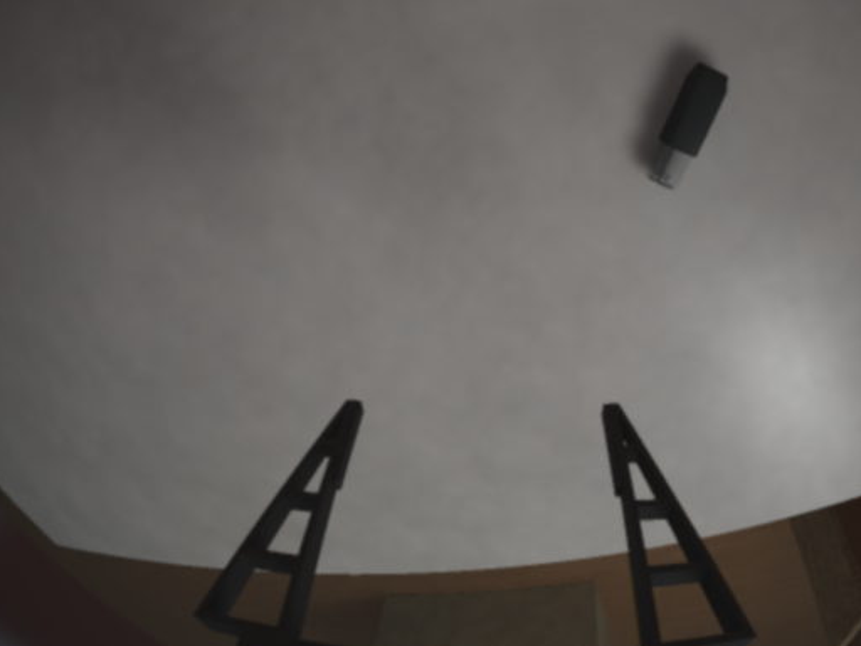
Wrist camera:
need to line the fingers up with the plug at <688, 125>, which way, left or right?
Right.
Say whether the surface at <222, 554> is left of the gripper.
Yes.
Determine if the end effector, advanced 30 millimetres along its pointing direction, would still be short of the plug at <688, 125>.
Yes.
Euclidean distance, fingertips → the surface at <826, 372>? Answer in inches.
7.7 inches.
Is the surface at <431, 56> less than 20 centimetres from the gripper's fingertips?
Yes.
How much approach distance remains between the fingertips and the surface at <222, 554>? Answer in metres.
0.067 metres.
